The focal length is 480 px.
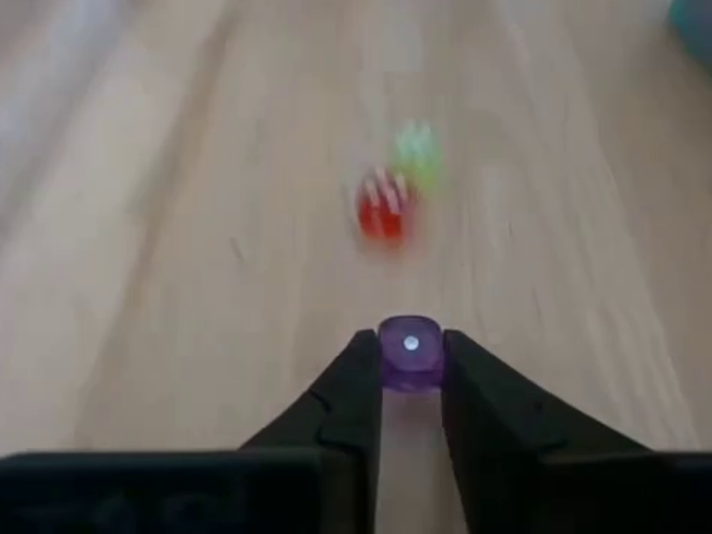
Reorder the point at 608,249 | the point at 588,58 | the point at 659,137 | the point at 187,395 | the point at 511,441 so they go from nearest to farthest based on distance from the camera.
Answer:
the point at 511,441 → the point at 187,395 → the point at 608,249 → the point at 659,137 → the point at 588,58

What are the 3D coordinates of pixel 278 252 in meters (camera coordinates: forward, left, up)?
(0.145, 0.023, 0.004)

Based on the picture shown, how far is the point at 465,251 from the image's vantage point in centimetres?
14.2

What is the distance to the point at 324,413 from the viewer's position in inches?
2.72

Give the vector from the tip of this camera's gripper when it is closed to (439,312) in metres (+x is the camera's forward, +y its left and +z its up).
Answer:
(0.021, -0.010, 0.008)

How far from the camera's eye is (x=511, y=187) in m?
0.16

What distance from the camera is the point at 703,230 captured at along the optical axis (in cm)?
14.3

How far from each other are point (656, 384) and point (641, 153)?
8.5 cm

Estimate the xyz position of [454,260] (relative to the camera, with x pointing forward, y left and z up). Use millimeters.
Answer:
(140, -28, 2)

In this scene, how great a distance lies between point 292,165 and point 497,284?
0.08 meters

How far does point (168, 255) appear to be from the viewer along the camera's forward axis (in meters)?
0.15

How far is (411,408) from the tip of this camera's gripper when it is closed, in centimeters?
1.5

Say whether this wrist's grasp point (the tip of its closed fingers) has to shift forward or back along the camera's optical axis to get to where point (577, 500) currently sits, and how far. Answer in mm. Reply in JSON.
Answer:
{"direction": "back", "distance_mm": 60}

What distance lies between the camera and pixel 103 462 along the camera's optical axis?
0.120 ft

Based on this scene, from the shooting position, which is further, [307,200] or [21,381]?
[307,200]

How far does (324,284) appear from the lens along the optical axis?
137 mm

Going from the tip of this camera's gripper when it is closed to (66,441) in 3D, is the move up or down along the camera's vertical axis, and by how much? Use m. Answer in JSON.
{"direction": "down", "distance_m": 0.021}

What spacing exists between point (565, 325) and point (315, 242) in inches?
2.89

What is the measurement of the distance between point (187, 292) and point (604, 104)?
159 millimetres

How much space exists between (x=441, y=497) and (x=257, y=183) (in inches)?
4.33

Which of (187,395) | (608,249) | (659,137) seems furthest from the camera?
(659,137)

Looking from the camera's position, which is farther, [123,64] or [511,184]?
[123,64]

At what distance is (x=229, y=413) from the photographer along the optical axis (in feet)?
0.38

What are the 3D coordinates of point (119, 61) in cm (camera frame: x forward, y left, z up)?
(20.7, 10.0, 8.7)

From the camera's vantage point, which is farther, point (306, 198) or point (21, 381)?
point (306, 198)

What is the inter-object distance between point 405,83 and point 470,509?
155mm

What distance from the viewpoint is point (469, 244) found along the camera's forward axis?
0.14m
